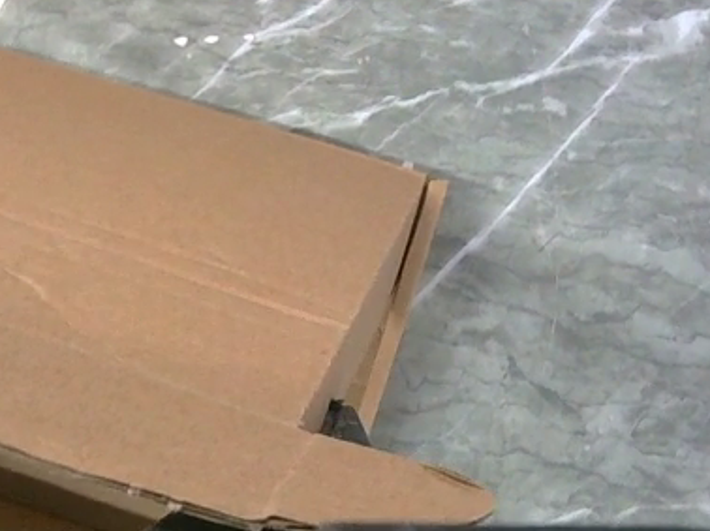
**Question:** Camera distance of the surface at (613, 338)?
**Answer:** around 9.2 inches

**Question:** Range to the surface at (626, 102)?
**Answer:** around 10.1 inches

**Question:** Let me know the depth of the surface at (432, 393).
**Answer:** around 9.1 inches

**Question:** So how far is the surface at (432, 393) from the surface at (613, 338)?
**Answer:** around 2.4 inches

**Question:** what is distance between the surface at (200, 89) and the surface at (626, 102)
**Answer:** around 5.8 inches

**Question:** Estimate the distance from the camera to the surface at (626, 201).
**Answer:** around 9.7 inches

